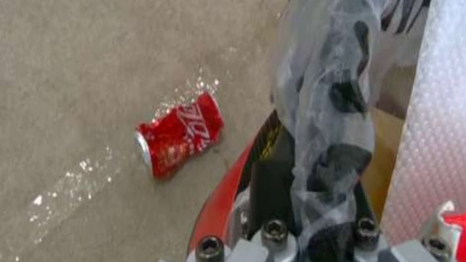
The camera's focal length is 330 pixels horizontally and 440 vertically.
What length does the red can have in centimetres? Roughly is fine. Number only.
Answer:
12
